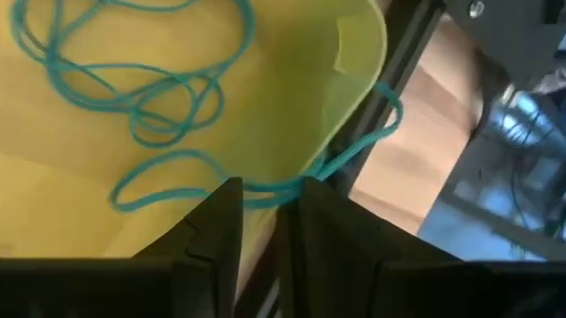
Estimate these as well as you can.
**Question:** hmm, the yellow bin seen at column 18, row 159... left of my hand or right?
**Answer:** left

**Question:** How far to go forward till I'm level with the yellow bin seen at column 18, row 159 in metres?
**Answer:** 0.030

